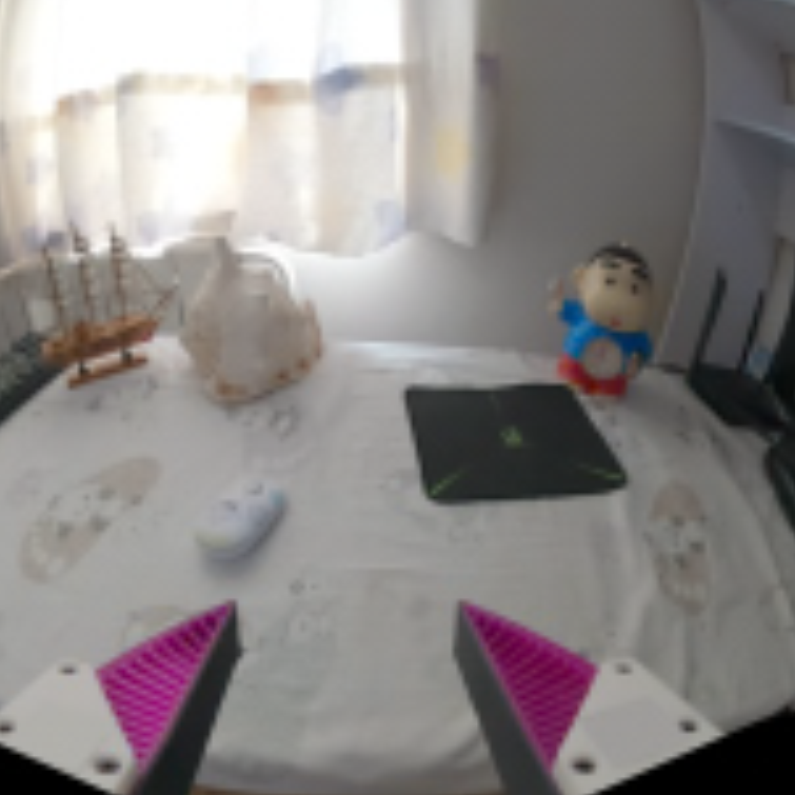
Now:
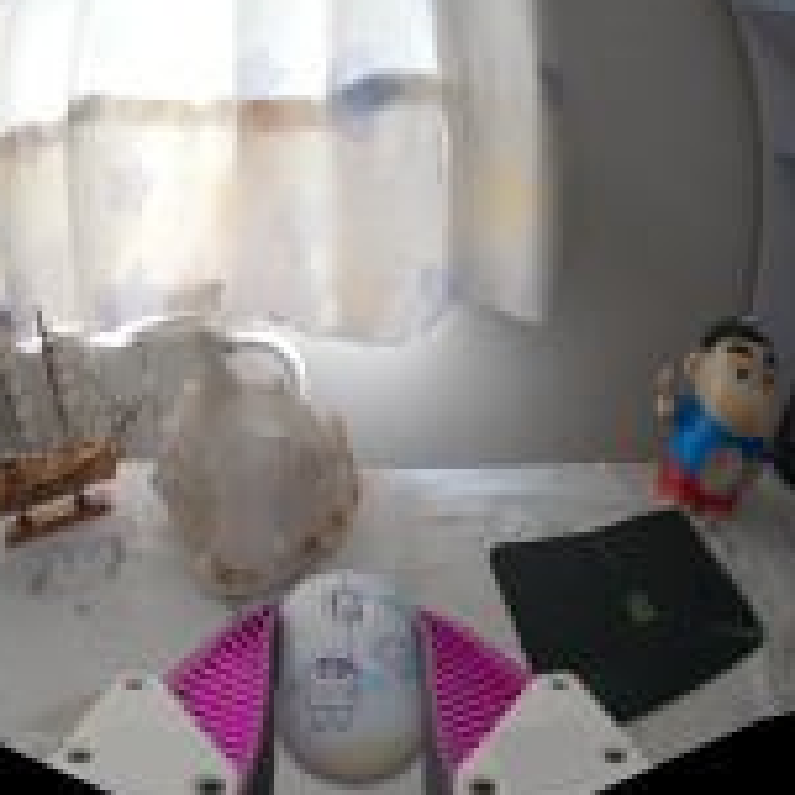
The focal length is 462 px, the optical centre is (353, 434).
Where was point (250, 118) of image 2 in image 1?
[256, 94]
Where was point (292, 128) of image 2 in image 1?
[286, 103]
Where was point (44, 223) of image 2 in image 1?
[97, 165]
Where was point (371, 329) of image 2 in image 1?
[339, 244]
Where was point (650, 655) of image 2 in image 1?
[511, 465]
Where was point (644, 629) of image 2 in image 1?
[513, 450]
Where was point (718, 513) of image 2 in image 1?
[607, 396]
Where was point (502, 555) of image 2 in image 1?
[413, 393]
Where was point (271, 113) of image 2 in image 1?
[271, 92]
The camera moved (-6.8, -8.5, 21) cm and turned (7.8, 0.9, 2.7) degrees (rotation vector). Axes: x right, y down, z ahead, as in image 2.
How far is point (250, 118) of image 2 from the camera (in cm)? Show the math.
Same point in image 1: (256, 94)
Lens distortion: too large to triangulate
Estimated depth ≈ 43.9 cm
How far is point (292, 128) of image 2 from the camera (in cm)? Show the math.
Same point in image 1: (286, 103)
Lens distortion: too large to triangulate
Estimated depth ≈ 44.9 cm
